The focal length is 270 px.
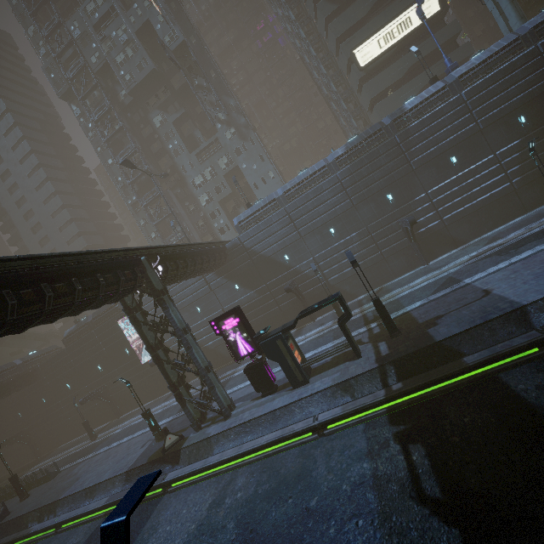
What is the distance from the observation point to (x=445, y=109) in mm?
23891

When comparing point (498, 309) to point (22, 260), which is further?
point (498, 309)

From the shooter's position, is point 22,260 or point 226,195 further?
point 226,195

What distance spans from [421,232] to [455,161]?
22.2 feet

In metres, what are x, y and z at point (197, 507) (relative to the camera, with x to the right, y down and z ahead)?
(-3.55, 11.27, 12.99)

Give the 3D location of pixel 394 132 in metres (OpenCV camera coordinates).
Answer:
(11.47, -13.06, 25.41)

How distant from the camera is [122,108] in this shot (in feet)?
146

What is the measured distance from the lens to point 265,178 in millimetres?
42438

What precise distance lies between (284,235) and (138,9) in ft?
140

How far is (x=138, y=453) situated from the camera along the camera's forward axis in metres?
20.6

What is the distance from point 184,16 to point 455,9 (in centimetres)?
4450

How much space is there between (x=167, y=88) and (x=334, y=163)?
34420 millimetres

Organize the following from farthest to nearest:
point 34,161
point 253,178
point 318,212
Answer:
point 34,161, point 253,178, point 318,212

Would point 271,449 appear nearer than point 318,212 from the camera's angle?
Yes

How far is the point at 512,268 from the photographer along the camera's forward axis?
1584 centimetres

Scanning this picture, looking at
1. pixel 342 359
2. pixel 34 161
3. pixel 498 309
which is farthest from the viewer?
pixel 34 161

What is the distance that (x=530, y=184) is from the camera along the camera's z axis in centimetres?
2345

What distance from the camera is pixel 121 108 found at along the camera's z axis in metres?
44.7

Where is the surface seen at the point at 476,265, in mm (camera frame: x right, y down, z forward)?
(14315, -446, 19047)

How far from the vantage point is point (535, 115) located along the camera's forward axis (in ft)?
74.5

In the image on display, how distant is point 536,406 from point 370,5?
149ft

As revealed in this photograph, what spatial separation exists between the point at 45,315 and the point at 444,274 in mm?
24743

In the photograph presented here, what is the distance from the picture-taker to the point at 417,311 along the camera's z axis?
17281mm
